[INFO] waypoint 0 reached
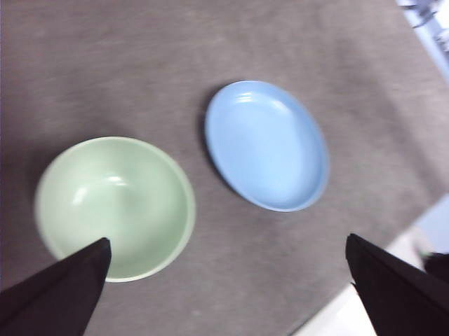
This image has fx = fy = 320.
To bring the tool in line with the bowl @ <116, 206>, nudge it left.
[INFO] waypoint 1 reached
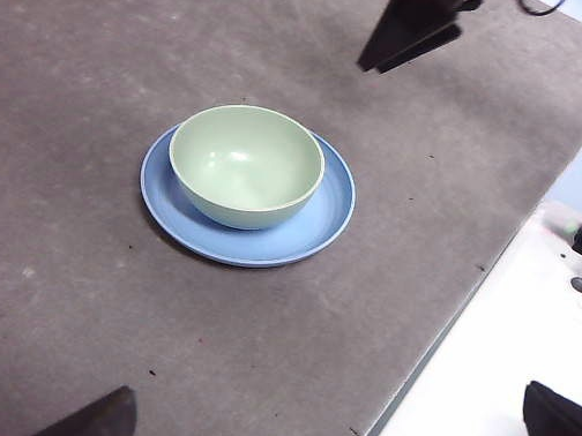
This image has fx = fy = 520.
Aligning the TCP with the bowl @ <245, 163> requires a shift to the left.
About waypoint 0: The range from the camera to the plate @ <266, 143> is 0.466 metres.
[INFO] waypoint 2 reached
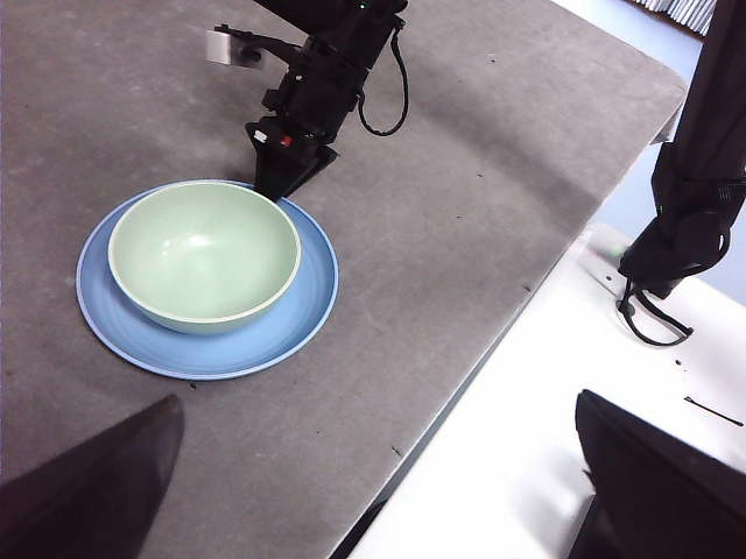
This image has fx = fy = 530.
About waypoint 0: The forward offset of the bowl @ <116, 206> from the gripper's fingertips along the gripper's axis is 0.205 metres.
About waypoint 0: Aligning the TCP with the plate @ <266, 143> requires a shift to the right.
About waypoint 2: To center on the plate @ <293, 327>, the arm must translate left.
